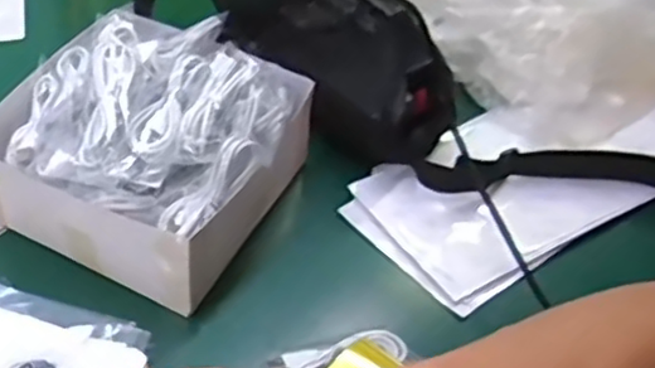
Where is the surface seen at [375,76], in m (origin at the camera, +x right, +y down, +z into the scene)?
(0.039, -0.093, 0.687)

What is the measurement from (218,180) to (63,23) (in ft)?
1.298

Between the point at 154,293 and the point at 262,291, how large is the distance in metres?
0.087

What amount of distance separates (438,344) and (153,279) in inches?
8.65

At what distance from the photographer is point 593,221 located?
678 mm

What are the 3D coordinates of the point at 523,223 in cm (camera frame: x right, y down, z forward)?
(15.7, 3.5, 66.1)

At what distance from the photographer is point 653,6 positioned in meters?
0.793

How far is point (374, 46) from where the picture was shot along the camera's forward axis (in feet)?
2.336

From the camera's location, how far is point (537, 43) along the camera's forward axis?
2.447 feet

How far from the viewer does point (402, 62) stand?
2.275ft

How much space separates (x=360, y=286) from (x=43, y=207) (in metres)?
0.256

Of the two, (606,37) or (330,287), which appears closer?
(330,287)

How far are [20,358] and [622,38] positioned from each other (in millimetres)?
638

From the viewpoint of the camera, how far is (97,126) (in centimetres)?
52.1

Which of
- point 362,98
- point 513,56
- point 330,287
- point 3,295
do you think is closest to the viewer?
point 3,295

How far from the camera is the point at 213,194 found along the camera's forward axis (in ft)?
1.738

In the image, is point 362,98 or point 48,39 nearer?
point 362,98

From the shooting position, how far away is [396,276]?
616 mm

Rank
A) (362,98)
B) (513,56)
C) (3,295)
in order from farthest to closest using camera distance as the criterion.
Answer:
(513,56) > (362,98) > (3,295)

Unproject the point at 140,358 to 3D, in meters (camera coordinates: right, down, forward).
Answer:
(-0.133, 0.125, 0.513)

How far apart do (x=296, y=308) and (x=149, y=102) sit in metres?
0.195

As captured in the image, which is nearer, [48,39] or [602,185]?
[602,185]

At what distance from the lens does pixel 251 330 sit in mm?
556
